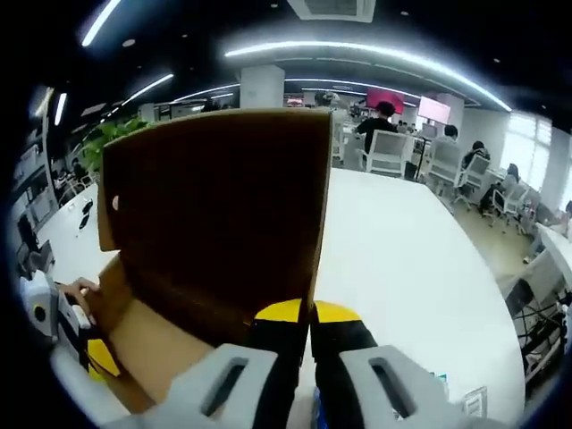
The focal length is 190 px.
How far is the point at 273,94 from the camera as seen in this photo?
12.042 ft

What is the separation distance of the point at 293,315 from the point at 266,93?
4.70 m

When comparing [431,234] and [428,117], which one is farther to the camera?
[428,117]

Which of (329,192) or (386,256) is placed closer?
(386,256)

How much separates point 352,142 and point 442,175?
53.50 inches

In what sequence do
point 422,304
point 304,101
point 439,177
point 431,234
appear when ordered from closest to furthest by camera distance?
1. point 422,304
2. point 431,234
3. point 439,177
4. point 304,101

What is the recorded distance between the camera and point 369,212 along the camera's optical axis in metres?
0.49

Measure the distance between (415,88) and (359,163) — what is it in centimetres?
322.1

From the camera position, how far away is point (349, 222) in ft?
1.45

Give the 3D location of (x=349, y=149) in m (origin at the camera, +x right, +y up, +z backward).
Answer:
(0.686, 0.960, -2.470)

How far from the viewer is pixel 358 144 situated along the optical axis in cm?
242.4

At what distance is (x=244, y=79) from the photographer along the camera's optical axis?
3452mm

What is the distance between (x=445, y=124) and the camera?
200.7 cm

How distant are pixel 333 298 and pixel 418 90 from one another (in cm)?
514.7

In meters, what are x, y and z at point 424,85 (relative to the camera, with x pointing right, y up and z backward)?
(3.017, 3.231, -2.957)

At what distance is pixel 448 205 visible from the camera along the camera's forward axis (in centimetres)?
215.1

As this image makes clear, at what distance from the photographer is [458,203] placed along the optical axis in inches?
93.68

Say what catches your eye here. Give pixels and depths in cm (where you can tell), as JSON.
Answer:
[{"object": "white bench", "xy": [401, 258], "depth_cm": 33.3}, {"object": "lid", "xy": [214, 206]}]
